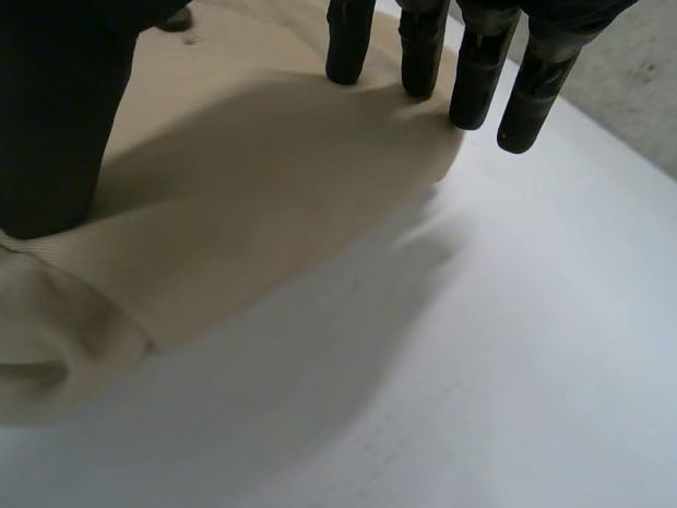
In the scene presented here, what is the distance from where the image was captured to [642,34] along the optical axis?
48.3cm

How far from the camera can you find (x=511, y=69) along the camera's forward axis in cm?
53.2

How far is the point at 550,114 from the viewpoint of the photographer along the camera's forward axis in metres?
0.468

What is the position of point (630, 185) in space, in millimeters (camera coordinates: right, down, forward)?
(291, -69, 425)

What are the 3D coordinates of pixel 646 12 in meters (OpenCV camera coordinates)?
(0.344, -0.270, 0.474)

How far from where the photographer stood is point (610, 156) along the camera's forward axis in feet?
1.500

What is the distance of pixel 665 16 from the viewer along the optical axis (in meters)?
0.466

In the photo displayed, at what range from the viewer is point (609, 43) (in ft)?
1.652

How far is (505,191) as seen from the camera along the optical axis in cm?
29.0

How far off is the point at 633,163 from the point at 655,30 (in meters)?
0.149

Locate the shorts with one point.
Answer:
[253,197]

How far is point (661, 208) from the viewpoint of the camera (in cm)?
42.1
